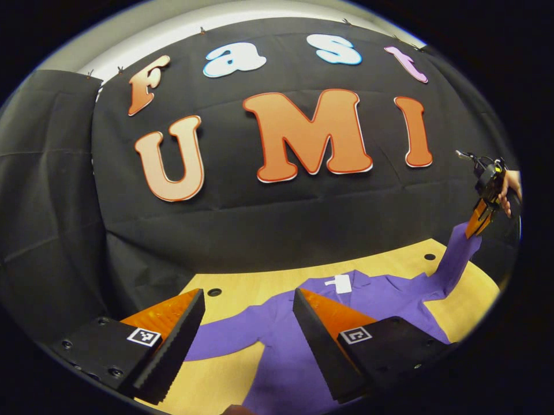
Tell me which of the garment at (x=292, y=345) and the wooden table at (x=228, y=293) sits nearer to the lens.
The garment.

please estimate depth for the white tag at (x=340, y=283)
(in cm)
Roughly 57.1 centimetres from the viewpoint.

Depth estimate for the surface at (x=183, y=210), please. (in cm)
The depth is 66.6 centimetres.

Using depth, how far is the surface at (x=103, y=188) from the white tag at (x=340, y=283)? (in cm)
117.1 centimetres or so.

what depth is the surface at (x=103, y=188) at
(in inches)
About 24.3 inches from the camera.

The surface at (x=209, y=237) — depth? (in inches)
Somewhere near 27.7 inches.

